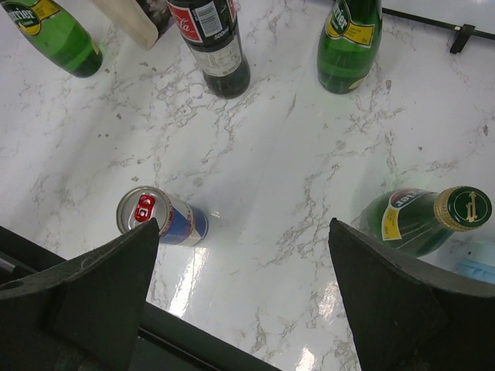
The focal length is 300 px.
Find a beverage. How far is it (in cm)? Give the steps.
Pixel: (351, 34)
Edge pixels: (319, 42), (377, 48)
Apparent span = sqrt((377 - 319)**2 + (48 - 42)**2) = 58 px
Real span ~ 6.4 cm
Depth = focal length * real span / apparent span = 300 * 6.4 / 58 = 33.1 cm
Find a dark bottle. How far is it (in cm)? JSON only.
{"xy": [206, 22], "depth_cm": 28.6}
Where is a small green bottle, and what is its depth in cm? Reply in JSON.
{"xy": [411, 220], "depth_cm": 23.4}
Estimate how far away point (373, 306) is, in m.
0.096
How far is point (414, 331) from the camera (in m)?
0.071
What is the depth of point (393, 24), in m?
0.419
